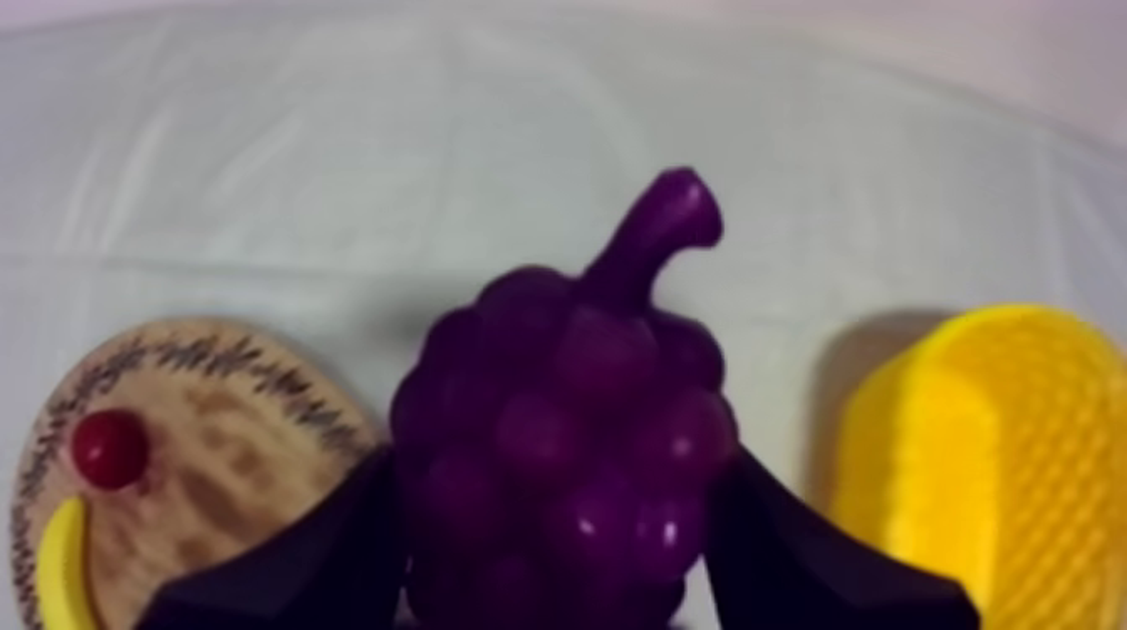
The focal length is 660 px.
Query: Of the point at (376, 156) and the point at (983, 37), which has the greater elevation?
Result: point at (983, 37)
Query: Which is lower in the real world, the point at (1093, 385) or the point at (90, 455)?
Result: point at (90, 455)
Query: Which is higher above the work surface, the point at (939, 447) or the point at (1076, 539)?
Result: point at (1076, 539)
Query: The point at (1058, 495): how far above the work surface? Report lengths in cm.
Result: 4.6
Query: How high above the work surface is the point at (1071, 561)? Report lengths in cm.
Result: 6.1
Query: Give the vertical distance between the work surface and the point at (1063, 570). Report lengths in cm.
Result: 5.5
